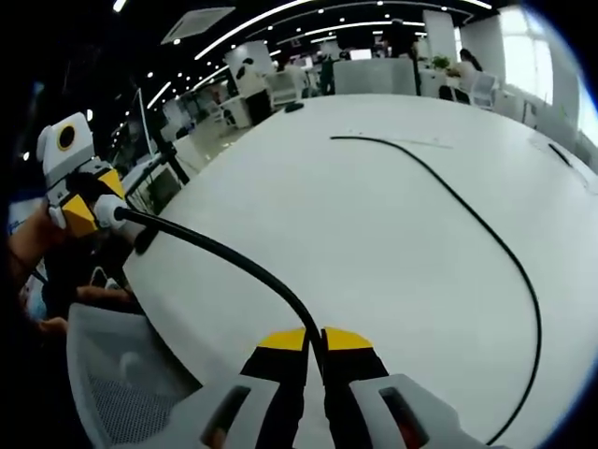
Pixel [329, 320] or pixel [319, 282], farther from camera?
pixel [319, 282]
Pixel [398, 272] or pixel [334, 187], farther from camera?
pixel [334, 187]
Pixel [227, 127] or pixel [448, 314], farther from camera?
pixel [227, 127]
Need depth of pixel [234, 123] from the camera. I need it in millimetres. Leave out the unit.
3781
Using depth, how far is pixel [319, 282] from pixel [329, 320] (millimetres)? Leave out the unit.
49
